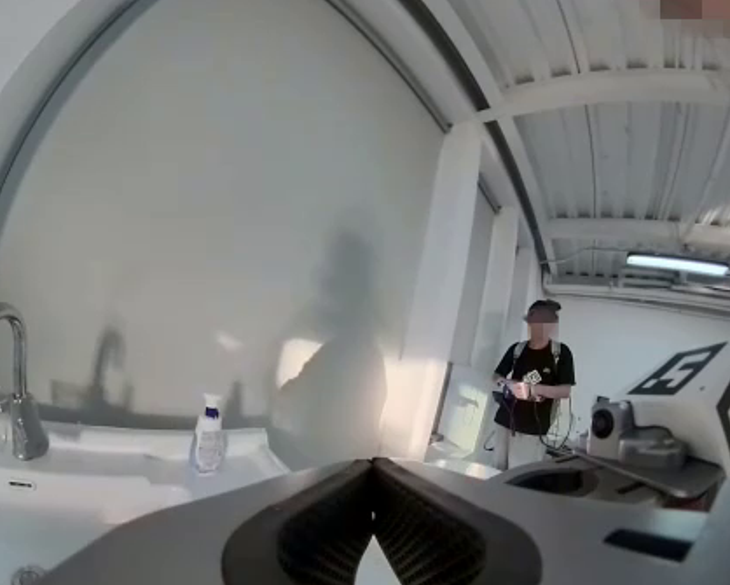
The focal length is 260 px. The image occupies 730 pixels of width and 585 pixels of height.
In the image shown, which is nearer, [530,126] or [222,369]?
[222,369]

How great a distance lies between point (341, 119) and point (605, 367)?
396.7 centimetres

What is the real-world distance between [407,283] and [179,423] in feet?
3.50

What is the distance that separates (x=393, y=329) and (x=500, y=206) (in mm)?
1767

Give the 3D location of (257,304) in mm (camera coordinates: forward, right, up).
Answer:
(721, -304, -29)

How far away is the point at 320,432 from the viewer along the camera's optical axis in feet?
2.86

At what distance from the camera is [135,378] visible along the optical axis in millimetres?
474

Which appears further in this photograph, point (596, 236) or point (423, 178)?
point (596, 236)

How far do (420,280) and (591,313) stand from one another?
3.29 metres

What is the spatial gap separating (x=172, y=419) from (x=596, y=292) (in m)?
4.40

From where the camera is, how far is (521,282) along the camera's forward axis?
102.18 inches

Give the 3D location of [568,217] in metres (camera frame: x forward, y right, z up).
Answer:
(2.364, 2.103, 0.863)

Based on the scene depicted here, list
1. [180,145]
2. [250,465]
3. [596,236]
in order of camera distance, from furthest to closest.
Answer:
1. [596,236]
2. [180,145]
3. [250,465]

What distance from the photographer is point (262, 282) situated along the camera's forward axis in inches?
28.94

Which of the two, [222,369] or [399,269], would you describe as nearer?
[222,369]

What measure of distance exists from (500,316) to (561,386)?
816 millimetres

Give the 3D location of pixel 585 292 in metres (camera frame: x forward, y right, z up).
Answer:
(3.052, 3.063, 0.111)

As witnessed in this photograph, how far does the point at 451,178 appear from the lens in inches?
56.56

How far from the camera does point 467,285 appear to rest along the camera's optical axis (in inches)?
72.20

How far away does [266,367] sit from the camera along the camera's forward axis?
2.402ft

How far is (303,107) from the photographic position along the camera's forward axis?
81.9 cm

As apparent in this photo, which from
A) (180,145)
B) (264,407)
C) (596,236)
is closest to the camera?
(180,145)

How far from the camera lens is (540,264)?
127.28 inches
